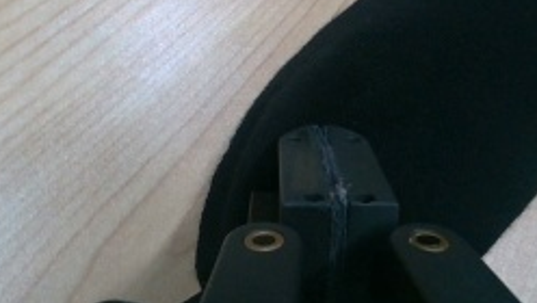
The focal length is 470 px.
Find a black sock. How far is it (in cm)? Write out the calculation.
Location: (475, 66)
Opposite edges: (361, 0), (535, 194)
Size in pixels = √((535 − 361)² + (194 − 0)²) = 261 px
True size ≈ 7.3 cm
Depth = focal length × true size ÷ size in pixels = 470 × 7.3 ÷ 261 = 13.1 cm
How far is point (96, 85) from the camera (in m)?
0.11
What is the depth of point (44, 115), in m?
0.11
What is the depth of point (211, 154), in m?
0.11
